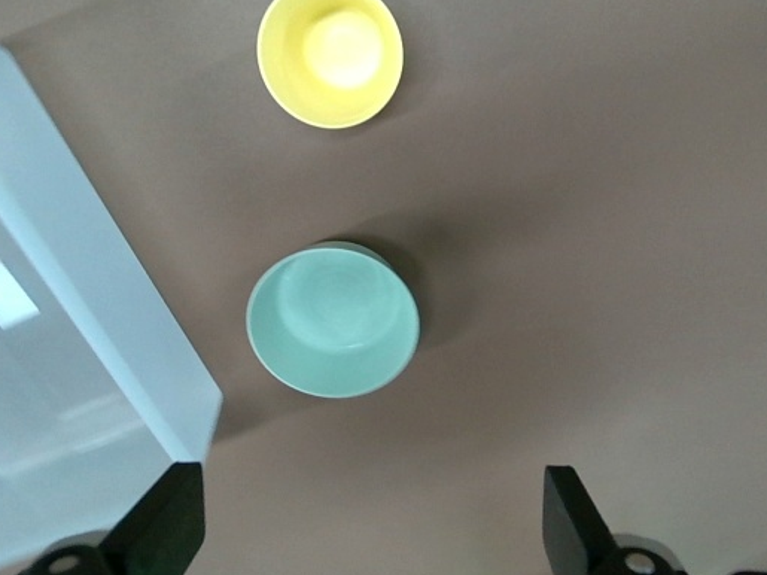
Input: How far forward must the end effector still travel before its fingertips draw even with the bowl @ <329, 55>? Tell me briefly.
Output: Close to 22.4 cm.
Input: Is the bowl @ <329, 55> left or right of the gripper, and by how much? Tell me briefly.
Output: Around 4.4 cm to the left.
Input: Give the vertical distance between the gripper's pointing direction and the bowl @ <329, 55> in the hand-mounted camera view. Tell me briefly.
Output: Shift 17.3 cm up to line up.
